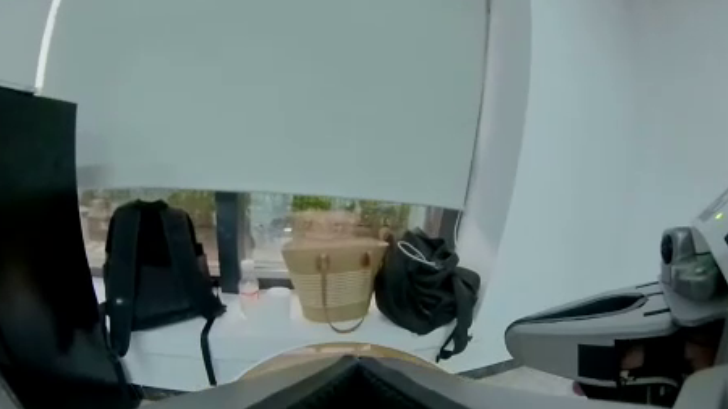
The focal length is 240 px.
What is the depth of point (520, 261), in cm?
79.6
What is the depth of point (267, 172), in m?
0.697
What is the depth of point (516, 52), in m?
0.628
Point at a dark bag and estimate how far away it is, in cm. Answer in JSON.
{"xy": [424, 291], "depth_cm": 69.1}
